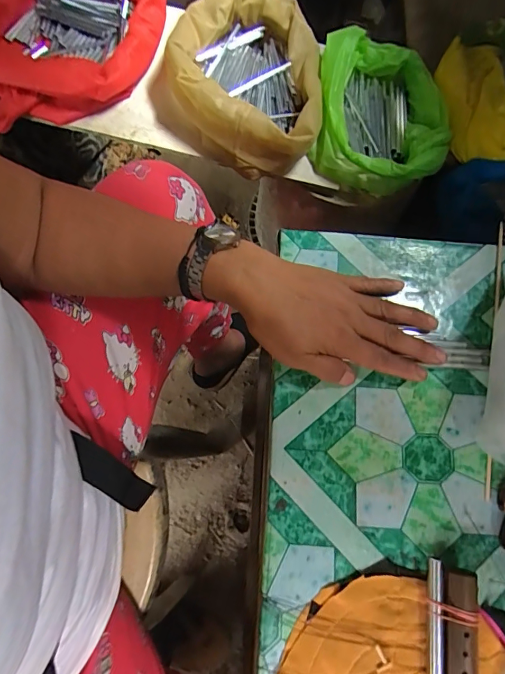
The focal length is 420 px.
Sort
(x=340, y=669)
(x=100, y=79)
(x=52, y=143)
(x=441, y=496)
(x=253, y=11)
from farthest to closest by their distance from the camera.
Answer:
1. (x=52, y=143)
2. (x=253, y=11)
3. (x=100, y=79)
4. (x=441, y=496)
5. (x=340, y=669)

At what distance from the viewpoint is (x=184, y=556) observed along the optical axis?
86.8 cm

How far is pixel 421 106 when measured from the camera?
1.911 ft

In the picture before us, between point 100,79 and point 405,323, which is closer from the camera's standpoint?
point 405,323

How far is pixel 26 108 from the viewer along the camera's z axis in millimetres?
560

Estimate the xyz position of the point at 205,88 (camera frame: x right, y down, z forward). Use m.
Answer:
(-0.058, -0.309, 0.512)

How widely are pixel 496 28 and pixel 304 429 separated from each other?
2.070ft

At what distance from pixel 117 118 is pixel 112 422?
0.426 metres

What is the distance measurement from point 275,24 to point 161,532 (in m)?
0.722

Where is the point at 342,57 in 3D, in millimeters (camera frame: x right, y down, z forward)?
(121, -375, 551)

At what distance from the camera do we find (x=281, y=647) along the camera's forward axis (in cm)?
31.2

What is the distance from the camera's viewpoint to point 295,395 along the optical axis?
35.7 cm

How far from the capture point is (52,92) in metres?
0.556

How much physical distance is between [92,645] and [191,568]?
0.525 metres

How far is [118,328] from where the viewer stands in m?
0.419

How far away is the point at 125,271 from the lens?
347 millimetres

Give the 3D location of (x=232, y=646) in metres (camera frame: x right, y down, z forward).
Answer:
(-0.037, 0.582, 0.809)

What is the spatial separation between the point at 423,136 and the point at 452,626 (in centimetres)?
52.4

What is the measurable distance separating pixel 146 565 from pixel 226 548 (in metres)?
0.406

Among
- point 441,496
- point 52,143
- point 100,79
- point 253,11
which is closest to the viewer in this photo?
point 441,496

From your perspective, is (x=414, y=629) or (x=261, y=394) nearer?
(x=414, y=629)

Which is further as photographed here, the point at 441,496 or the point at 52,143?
the point at 52,143

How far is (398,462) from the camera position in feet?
1.139
